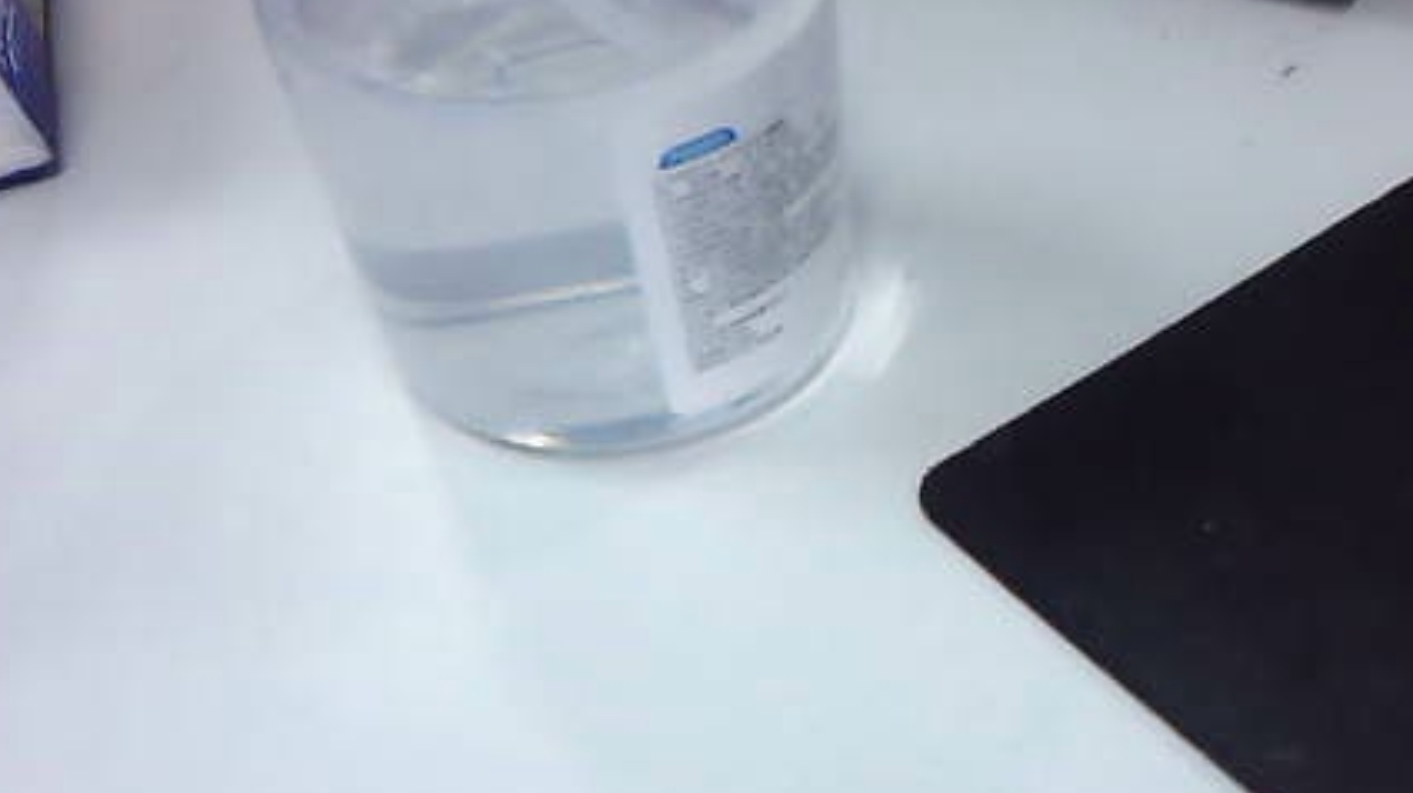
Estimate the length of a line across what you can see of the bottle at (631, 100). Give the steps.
Physical size ≈ 7.8 cm
Endpoints: (299, 122), (835, 88)
Apparent size = √((835 - 299)² + (122 - 88)²) = 537 px
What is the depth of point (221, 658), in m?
0.227
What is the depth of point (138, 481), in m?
0.253
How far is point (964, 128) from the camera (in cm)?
31.7
